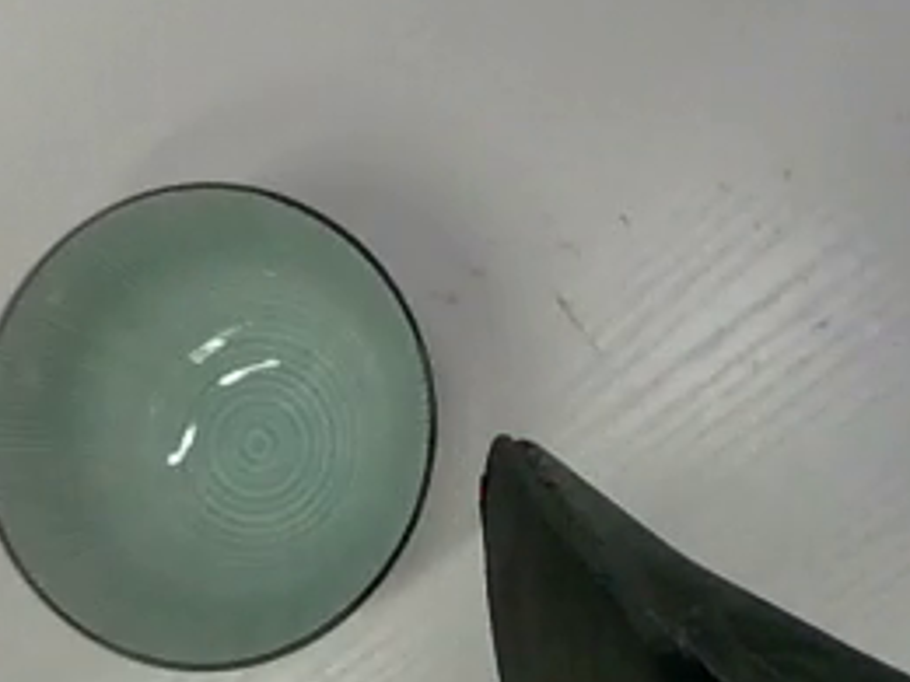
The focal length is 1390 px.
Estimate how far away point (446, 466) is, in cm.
36.3
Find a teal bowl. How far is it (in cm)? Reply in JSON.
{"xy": [204, 410], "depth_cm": 36.7}
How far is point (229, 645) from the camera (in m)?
0.339
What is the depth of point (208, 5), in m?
0.401
